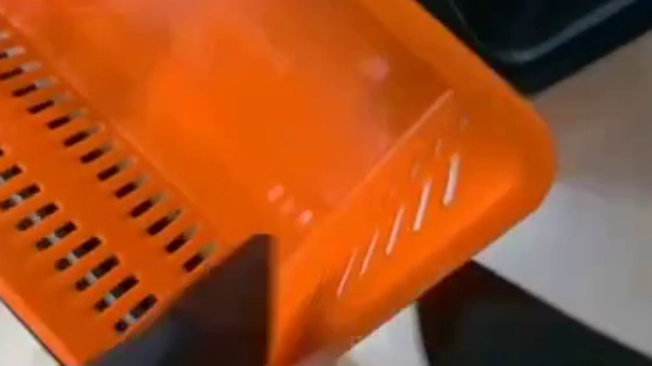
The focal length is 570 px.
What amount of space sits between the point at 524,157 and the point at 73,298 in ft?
0.362

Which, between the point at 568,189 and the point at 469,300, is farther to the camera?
the point at 568,189

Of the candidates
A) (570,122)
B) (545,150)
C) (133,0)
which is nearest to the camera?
(545,150)

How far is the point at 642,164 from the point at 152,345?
0.098 m

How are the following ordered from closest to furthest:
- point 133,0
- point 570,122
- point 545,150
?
1. point 545,150
2. point 570,122
3. point 133,0

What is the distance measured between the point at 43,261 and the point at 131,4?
0.239ft

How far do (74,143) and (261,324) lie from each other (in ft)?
0.352

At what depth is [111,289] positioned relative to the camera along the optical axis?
0.463ft

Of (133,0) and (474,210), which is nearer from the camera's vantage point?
(474,210)

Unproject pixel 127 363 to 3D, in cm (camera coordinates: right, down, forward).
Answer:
(-2.0, 1.9, 5.8)

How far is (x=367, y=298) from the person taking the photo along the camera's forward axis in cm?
9.0

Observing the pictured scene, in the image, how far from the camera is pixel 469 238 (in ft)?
0.257

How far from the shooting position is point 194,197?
0.552ft

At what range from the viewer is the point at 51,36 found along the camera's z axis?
169 millimetres

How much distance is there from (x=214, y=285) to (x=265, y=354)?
1.7 centimetres

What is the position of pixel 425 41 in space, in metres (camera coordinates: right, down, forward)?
(0.012, -0.017, 0.069)

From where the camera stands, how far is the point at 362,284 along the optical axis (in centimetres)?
9.8

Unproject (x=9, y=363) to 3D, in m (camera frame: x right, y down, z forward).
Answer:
(-0.146, 0.083, 0.257)

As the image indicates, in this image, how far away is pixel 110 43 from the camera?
0.530 ft

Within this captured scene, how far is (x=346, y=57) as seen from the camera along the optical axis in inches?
5.28

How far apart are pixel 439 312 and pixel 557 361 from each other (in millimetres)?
25

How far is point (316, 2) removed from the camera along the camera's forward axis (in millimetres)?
131
